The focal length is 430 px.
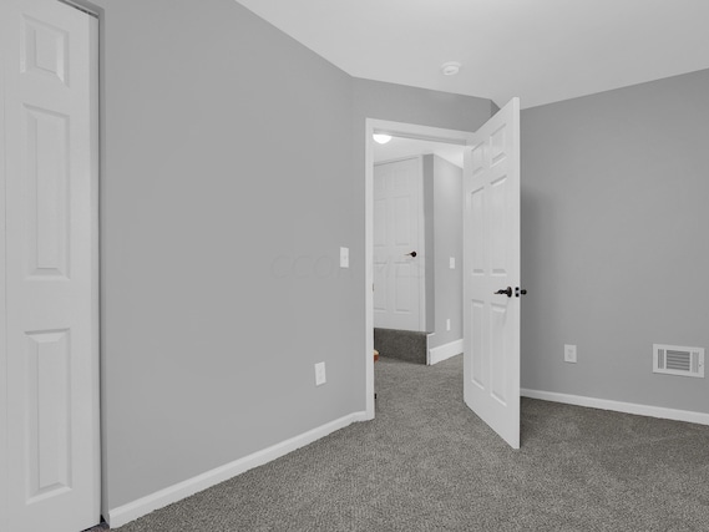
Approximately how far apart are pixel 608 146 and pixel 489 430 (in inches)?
85.2

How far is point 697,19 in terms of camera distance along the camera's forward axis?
2.23 metres

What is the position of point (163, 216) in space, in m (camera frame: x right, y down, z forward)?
(-0.79, -0.21, 1.76)

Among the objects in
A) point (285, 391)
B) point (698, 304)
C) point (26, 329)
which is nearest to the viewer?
point (26, 329)

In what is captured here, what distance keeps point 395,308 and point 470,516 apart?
326 centimetres

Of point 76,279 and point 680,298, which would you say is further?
point 680,298

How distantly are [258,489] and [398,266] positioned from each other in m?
3.32

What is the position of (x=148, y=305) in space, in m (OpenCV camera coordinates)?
(-0.83, 0.16, 1.72)

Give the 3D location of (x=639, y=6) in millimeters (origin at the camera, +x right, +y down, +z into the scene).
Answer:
(1398, -1271, 2123)

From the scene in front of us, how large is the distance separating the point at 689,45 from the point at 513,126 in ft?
3.94

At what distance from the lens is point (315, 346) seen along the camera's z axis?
250 cm

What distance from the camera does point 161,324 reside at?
1.76 meters

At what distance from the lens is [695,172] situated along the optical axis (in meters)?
2.82

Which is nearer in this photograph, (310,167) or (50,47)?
(50,47)

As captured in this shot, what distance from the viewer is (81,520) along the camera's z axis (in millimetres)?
1552

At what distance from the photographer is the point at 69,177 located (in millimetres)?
1533

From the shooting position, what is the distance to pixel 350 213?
277 centimetres

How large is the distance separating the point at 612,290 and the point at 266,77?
2716mm

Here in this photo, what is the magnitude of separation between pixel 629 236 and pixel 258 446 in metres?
2.79

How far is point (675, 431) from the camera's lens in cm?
263

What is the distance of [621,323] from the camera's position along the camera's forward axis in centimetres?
306

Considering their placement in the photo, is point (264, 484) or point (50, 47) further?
point (264, 484)

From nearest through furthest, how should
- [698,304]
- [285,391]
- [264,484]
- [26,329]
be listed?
[26,329]
[264,484]
[285,391]
[698,304]
